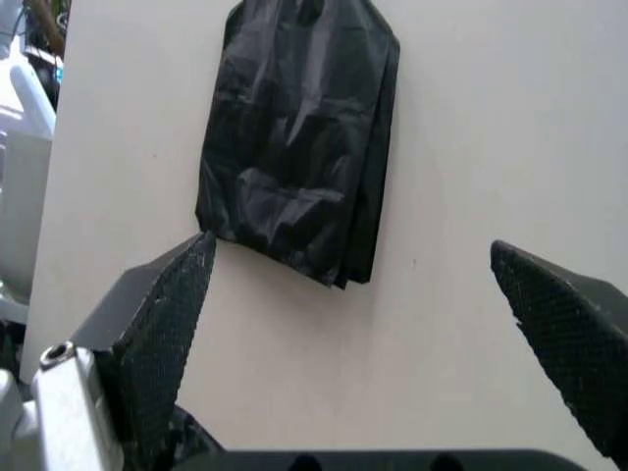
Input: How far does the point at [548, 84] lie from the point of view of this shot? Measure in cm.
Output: 42.6 centimeters
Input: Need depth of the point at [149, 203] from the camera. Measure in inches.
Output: 24.2 inches
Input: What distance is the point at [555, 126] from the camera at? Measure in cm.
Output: 42.2 centimeters
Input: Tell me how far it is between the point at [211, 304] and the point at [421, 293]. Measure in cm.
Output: 35.7 centimeters
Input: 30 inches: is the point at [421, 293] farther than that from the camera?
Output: no
